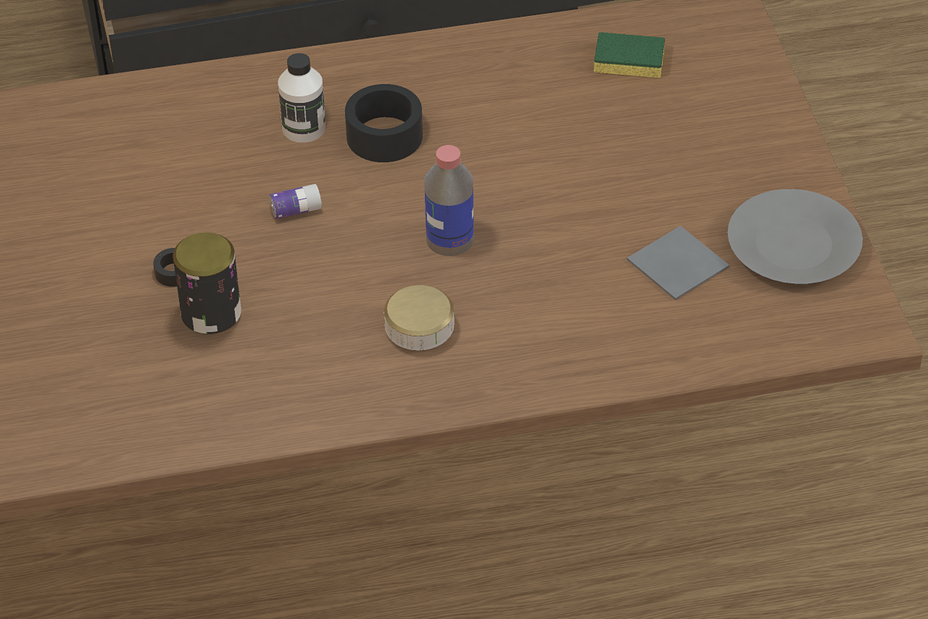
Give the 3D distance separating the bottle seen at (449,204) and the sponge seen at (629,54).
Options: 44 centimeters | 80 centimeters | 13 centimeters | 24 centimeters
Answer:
44 centimeters
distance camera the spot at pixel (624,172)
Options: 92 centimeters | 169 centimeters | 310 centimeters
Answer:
310 centimeters
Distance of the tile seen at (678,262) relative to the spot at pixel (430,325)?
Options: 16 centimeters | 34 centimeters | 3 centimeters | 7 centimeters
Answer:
34 centimeters
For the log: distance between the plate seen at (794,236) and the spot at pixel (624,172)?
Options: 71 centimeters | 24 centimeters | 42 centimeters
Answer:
24 centimeters
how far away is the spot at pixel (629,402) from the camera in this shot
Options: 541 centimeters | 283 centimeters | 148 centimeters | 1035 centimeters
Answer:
283 centimeters
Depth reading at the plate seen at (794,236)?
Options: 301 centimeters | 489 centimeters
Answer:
301 centimeters
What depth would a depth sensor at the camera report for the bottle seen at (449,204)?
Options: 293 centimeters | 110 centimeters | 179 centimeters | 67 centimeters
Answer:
293 centimeters
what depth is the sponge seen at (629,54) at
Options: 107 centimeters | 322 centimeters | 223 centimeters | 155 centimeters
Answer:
322 centimeters
